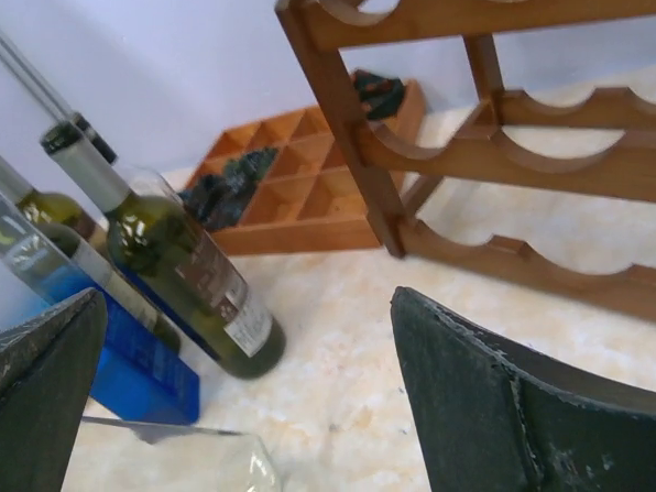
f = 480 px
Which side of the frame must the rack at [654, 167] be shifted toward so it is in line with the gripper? left
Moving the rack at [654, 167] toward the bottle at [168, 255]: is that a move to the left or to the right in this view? left
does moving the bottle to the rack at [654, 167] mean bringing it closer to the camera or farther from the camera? closer
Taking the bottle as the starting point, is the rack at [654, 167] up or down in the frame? up
